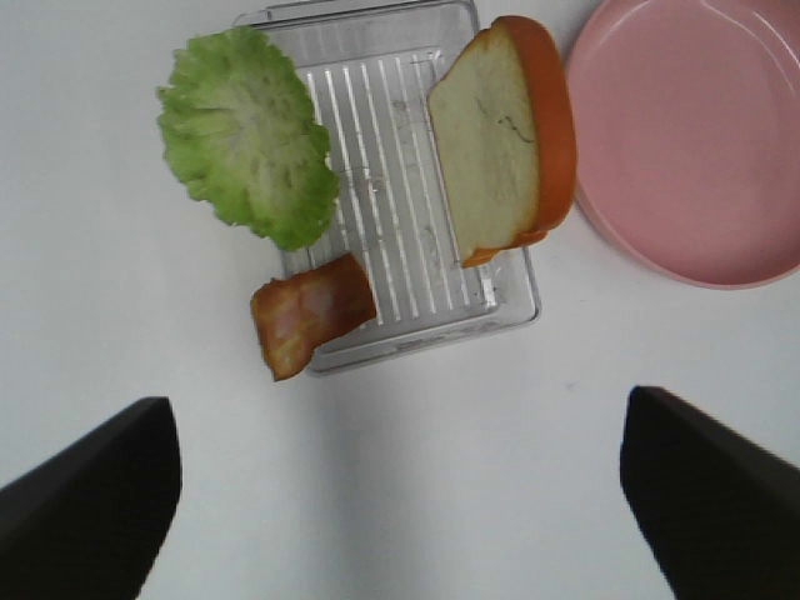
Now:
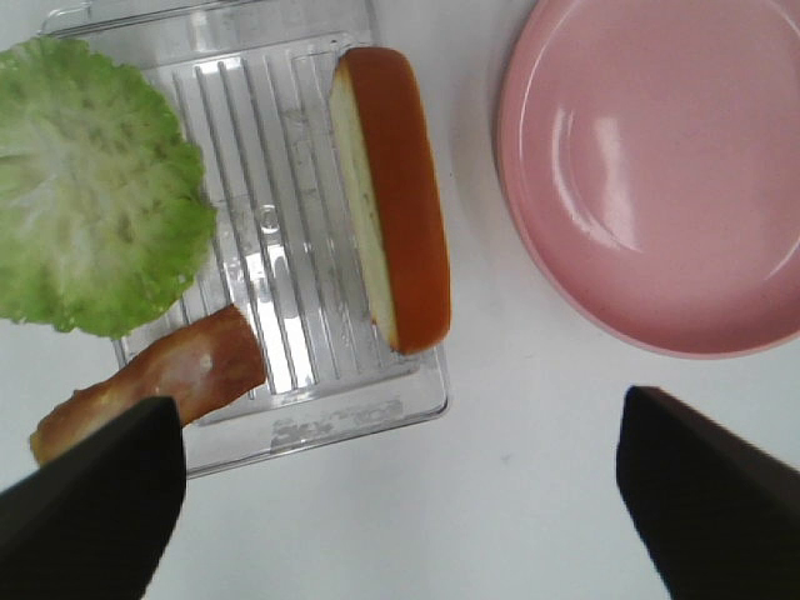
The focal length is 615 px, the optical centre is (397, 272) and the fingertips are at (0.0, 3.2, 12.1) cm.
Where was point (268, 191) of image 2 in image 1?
[378, 165]
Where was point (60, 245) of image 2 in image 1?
[253, 176]
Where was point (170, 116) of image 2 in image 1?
[310, 103]
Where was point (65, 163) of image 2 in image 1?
[254, 119]
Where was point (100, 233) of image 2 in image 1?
[274, 175]
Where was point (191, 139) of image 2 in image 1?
[321, 123]
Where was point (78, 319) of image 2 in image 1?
[267, 231]
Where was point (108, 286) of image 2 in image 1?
[280, 215]
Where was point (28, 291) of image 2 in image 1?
[235, 205]
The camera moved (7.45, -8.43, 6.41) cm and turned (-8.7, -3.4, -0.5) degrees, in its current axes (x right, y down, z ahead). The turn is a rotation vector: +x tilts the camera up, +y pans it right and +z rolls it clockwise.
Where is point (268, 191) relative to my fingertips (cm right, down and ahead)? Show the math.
In image 1: (378, 165)
Lens distortion: small
Without the rotation = (378, 165) rotated by (8.7, 3.4, 0.5) degrees = (416, 65)
Parallax in x = 416 − 268 = 148 px
Pixels from centre = 416 − 397 = 19 px
Depth = (focal length × move right − pixels from centre × move ahead) / parallax = (615 × 7.45 − 19 × 6.41) / 148 = (4581.75 − 121.79) / 148 = 4459.96 / 148 = 30.1 cm
Right of the camera = (x − centre x) × depth / focal length = (268 − 397) × 30.1 / 615 = -6.3 cm
Down from the camera = (y − centre y) × depth / focal length = (191 − 272) × 30.1 / 615 = -4.0 cm
Offset = (right, down, depth) − fingertips = (-6.3, -4.0, 30.1) − (0.0, 3.2, 12.1) = (-6.3, -7.2, 18.0) cm
Between the fingers? no
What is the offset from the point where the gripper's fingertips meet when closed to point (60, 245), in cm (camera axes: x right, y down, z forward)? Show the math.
In image 1: (253, 176)
Lens distortion: small
Without the rotation = (253, 176) rotated by (8.7, 3.4, 0.5) degrees = (288, 78)
Parallax in x = 288 − 60 = 228 px
Pixels from centre = 288 − 397 = -109 px
Depth = (focal length × move right − pixels from centre × move ahead) / parallax = (615 × 7.45 − (-109) × 6.41) / 228 = (4581.75 − (-698.69)) / 228 = 5280.44 / 228 = 23.2 cm
Right of the camera = (x − centre x) × depth / focal length = (60 − 397) × 23.2 / 615 = -12.7 cm
Down from the camera = (y − centre y) × depth / focal length = (245 − 272) × 23.2 / 615 = -1.0 cm
Offset = (right, down, depth) − fingertips = (-12.7, -1.0, 23.2) − (0.0, 3.2, 12.1) = (-12.7, -4.2, 11.1) cm
Between the fingers? no
